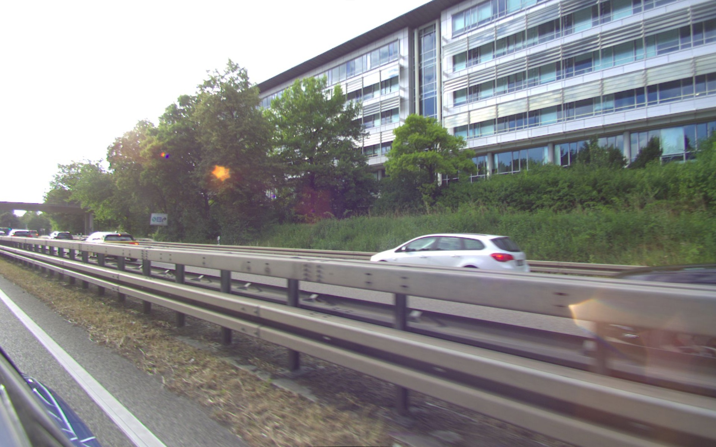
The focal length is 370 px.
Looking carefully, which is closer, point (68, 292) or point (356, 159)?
point (68, 292)

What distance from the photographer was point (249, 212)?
28840 mm

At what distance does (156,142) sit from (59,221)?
63.0 meters

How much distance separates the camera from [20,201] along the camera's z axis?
60.6m

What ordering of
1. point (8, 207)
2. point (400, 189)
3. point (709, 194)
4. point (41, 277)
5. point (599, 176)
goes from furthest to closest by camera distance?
point (8, 207) → point (400, 189) → point (599, 176) → point (709, 194) → point (41, 277)

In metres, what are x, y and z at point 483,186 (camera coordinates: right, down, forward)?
(8.01, -2.10, 22.75)

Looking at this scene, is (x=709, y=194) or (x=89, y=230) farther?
(x=89, y=230)

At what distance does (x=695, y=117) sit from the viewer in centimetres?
2492

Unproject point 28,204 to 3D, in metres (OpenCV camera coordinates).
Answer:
(-49.49, -2.64, 56.79)

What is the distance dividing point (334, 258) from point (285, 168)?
13535 millimetres

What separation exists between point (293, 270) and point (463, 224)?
26.1 feet

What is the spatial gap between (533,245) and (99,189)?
48.6m

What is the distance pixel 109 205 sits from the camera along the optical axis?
43.4 meters

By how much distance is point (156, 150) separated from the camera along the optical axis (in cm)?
2942

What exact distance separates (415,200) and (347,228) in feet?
20.3

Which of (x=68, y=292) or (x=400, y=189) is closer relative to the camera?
(x=68, y=292)

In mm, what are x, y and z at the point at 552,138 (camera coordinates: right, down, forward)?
(16488, -6768, 30704)

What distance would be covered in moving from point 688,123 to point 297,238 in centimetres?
2774

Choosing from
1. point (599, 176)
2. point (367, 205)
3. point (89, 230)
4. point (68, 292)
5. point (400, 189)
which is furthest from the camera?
point (89, 230)

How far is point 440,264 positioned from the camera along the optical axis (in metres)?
9.62

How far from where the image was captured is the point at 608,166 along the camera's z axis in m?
19.6

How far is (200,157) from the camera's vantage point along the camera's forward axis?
30.4 m

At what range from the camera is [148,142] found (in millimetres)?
30789
